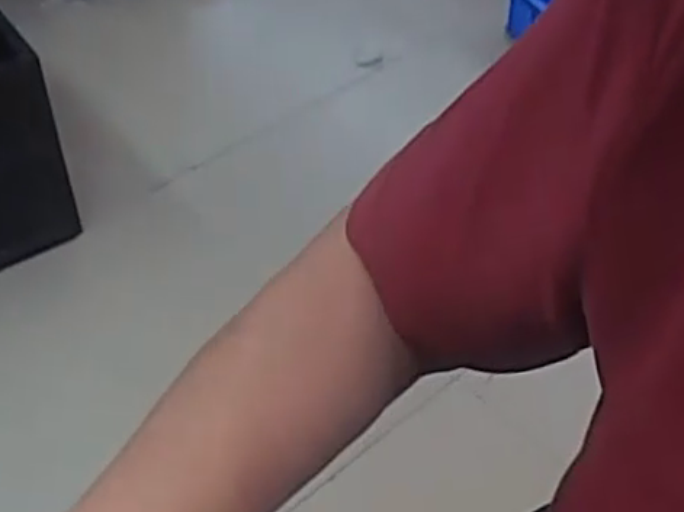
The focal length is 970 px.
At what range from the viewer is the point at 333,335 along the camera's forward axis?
0.358 m

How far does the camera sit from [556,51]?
0.949ft

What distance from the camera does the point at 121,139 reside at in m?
1.540

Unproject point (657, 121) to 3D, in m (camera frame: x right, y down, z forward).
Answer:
(0.074, -0.032, 0.228)

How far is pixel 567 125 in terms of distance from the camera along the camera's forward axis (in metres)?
0.277

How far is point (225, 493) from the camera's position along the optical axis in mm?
304

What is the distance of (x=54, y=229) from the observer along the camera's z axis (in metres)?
1.458

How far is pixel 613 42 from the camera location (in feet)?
0.849

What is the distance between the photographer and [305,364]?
1.136 feet

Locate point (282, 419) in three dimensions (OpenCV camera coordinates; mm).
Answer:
(-21, 57, 338)

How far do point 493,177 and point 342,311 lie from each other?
88mm

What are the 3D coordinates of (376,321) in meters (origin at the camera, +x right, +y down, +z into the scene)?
(0.013, 0.025, 0.375)

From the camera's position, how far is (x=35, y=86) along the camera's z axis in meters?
1.261

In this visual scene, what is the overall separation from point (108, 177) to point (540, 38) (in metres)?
1.296

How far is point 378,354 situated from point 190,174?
125.3cm
